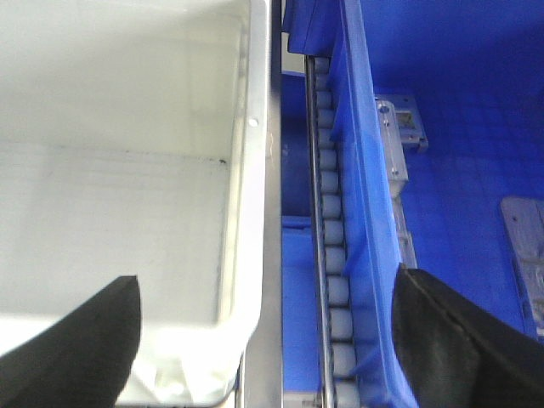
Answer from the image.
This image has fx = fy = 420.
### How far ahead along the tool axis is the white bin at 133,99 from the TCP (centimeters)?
around 30.8cm

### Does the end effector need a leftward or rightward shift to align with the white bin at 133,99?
left

